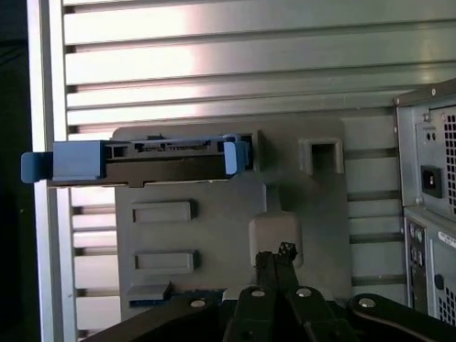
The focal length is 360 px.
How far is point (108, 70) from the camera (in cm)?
35.6
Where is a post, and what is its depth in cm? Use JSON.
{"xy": [266, 230], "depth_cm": 20.0}
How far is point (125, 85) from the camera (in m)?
0.355
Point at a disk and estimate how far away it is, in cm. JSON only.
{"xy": [156, 163], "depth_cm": 19.4}
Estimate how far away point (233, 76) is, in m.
0.350
